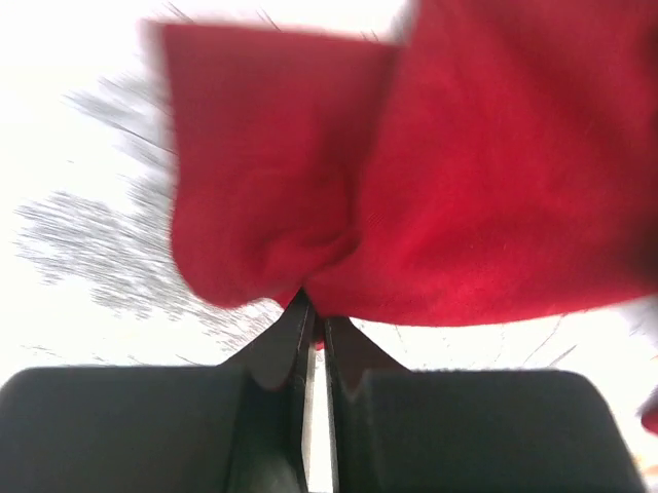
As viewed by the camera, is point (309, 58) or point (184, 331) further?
point (184, 331)

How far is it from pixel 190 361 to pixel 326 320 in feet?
0.456

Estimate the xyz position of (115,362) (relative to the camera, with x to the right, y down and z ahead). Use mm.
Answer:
(-113, 62, 221)

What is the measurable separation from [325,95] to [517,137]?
0.229 ft

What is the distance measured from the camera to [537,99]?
0.135 m

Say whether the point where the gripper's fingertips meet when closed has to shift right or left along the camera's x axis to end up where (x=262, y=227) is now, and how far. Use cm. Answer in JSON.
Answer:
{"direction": "left", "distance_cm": 2.1}

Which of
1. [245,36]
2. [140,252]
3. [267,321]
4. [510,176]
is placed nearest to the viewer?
[245,36]

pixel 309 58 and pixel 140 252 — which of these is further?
pixel 140 252

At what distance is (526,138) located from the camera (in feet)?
0.467

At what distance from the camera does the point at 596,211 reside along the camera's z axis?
0.517ft

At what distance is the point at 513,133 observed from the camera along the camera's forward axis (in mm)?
141

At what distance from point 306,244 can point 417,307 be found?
0.054 m

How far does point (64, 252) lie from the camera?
175 millimetres

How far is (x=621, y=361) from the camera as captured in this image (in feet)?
0.760

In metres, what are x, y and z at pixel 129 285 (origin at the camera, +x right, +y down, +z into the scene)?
(-0.090, 0.016, 0.187)

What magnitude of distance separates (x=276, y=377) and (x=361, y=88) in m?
0.101

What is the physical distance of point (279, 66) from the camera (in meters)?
0.130

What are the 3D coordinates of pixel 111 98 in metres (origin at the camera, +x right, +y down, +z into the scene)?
(-0.071, -0.052, 0.136)

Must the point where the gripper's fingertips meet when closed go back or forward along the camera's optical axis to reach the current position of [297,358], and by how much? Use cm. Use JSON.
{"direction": "back", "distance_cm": 6.6}

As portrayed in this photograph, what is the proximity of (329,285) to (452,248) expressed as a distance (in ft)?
0.165

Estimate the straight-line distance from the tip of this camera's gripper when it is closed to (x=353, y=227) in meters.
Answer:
0.030

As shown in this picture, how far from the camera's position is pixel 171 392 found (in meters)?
0.032

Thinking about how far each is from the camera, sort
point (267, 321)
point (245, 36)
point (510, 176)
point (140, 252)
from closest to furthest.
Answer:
1. point (245, 36)
2. point (510, 176)
3. point (140, 252)
4. point (267, 321)

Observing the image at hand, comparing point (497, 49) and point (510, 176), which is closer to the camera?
point (497, 49)

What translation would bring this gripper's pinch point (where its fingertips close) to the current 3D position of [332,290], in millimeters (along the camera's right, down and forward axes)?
(6, -3, 4)

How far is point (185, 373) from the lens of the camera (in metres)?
0.033

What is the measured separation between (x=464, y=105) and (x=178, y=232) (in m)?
0.120
